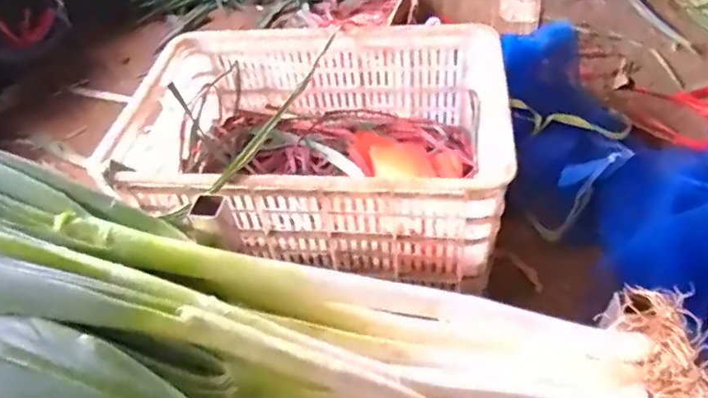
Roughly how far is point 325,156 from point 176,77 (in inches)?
10.73

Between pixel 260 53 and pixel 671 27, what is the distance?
1.02 meters

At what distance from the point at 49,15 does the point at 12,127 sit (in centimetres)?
30.7

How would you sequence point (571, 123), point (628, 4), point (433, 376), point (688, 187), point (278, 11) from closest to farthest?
point (433, 376) → point (688, 187) → point (571, 123) → point (628, 4) → point (278, 11)

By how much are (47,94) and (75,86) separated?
65 millimetres

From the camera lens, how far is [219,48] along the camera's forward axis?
0.88m

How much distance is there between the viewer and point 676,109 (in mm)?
1152

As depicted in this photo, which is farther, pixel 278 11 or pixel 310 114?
pixel 278 11

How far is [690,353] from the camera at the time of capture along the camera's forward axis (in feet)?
1.32

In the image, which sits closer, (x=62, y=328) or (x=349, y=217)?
(x=62, y=328)

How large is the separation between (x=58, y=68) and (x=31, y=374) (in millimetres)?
1214

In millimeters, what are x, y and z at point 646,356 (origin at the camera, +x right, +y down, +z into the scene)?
(220, 118, 423)

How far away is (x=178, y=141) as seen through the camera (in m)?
0.89

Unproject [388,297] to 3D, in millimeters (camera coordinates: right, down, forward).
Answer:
(27, 78, 439)

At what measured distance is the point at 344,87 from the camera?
3.030 ft

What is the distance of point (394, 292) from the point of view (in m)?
0.44

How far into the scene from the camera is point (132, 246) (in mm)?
431

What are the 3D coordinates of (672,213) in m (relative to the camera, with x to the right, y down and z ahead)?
(0.477, 0.022, 0.843)

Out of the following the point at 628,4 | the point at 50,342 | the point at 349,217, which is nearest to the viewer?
the point at 50,342

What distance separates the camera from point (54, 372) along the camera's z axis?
0.989 feet

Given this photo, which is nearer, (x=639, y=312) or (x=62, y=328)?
(x=62, y=328)

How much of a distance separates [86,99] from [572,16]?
122.4 centimetres

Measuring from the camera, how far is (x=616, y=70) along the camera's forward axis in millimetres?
1218
